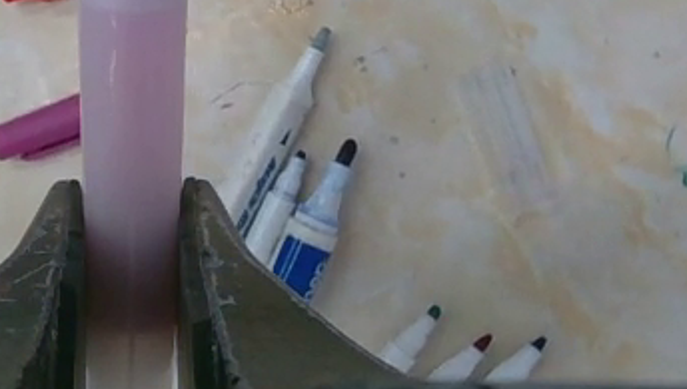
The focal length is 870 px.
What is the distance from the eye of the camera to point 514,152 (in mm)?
257

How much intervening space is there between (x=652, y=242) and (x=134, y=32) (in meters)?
0.193

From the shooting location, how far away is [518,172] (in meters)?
0.257

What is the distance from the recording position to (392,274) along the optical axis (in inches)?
10.23

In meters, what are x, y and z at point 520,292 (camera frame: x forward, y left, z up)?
(0.261, -0.047, -0.026)

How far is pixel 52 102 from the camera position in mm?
256

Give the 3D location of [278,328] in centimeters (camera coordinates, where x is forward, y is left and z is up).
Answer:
(9.0, 0.7, -1.3)

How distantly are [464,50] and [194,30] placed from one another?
0.078 meters

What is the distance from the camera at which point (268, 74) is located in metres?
0.256

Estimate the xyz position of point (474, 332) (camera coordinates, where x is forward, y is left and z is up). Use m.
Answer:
(0.261, -0.035, -0.038)

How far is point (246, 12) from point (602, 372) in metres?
0.141

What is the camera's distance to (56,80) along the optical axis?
0.256m

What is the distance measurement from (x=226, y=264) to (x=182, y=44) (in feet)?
0.093

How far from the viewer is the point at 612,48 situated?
25.6 cm

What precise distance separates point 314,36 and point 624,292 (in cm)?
11.0

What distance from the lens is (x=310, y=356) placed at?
3.26 inches

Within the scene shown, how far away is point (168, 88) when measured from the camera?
10.9cm

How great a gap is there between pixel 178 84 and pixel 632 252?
0.592 ft
